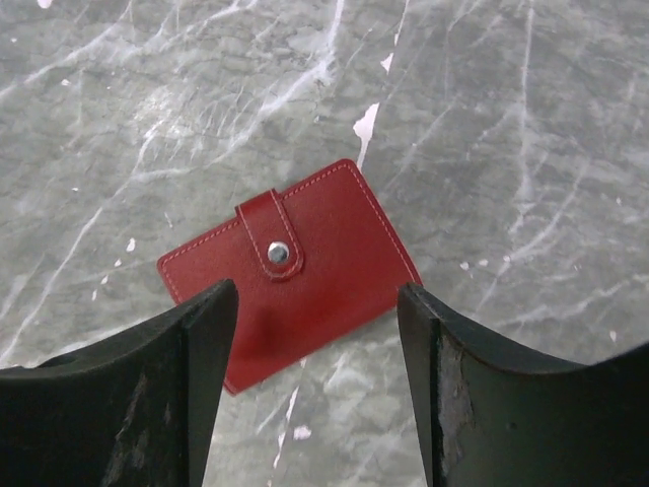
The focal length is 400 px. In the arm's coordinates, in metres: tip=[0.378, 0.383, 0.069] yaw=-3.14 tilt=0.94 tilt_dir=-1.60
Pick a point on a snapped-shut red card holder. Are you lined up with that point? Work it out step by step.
Snapped-shut red card holder: pixel (335, 237)
Where the gripper would land if it went straight down: (321, 281)
Error right in the image ~ 0.006 m
Error up in the image ~ 0.020 m
Image right, in the arm's axes = (cos(yaw), sin(yaw)) = (cos(-3.14), sin(-3.14)) = (-1.000, -0.002)
Image up, in the arm's axes = (-sin(yaw), cos(yaw)) = (0.002, -1.000)
Move = error right * image right + error up * image up = 0.006 * (-1.000, -0.002) + 0.020 * (0.002, -1.000) = (-0.006, -0.020) m
Target = tip + move = (0.378, 0.383) + (-0.006, -0.020) = (0.372, 0.363) m
Distance to move = sqrt((-0.006)**2 + (-0.020)**2) = 0.021 m
Lined up (within 0.02 m)? 0.021 >= 0.02, so no
